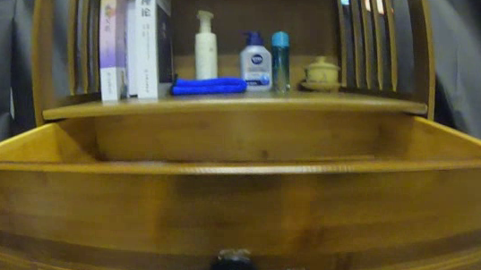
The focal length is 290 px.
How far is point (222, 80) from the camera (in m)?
0.519
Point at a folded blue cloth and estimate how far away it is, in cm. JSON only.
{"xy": [210, 86], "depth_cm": 51.2}
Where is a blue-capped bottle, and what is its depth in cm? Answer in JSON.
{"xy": [255, 62], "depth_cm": 54.1}
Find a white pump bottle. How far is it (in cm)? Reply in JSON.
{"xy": [206, 46], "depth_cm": 54.1}
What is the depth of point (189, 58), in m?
0.643
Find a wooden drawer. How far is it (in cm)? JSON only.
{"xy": [236, 214], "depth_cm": 13.9}
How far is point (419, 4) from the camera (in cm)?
27.2
